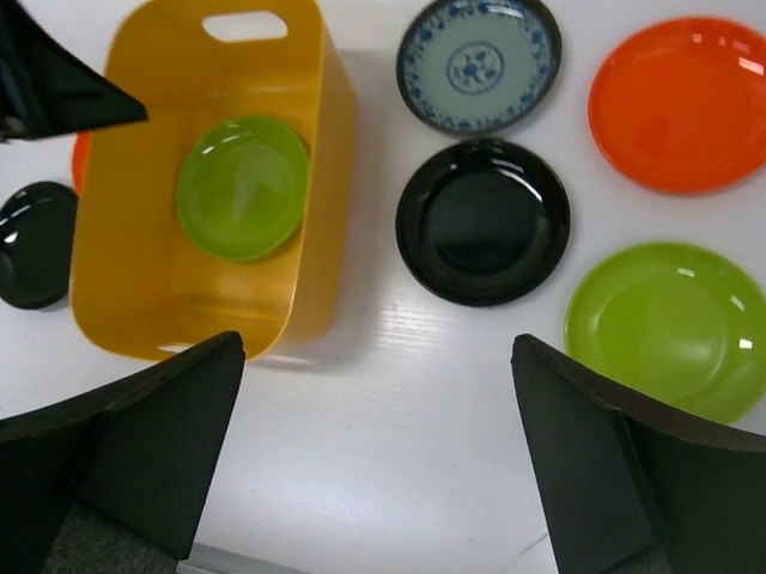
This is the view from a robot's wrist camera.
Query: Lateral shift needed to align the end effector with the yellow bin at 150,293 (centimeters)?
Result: 23.5 centimeters to the left.
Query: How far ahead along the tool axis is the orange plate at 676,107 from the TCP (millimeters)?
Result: ~288 millimeters.
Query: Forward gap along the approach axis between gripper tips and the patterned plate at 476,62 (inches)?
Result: ~14.4 inches.
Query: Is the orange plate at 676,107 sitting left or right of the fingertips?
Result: Right.
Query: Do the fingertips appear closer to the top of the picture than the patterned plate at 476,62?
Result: No.
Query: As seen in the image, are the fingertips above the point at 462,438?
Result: Yes.
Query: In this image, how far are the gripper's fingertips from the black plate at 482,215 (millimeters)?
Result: ~296 millimeters.
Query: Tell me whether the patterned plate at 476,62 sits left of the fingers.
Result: No.
